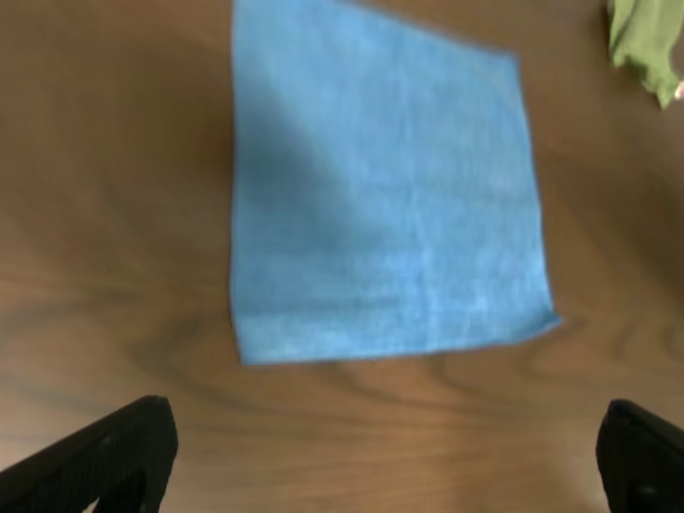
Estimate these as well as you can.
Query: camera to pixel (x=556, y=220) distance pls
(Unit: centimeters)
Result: 47.2 centimeters
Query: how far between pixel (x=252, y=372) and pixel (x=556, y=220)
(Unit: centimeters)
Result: 34.7 centimeters
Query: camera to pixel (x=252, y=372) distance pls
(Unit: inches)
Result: 12.4 inches
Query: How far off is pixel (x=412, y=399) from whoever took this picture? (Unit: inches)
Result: 14.1 inches
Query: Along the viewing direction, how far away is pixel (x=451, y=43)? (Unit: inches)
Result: 18.1 inches
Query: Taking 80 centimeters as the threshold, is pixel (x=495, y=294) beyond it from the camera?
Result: no
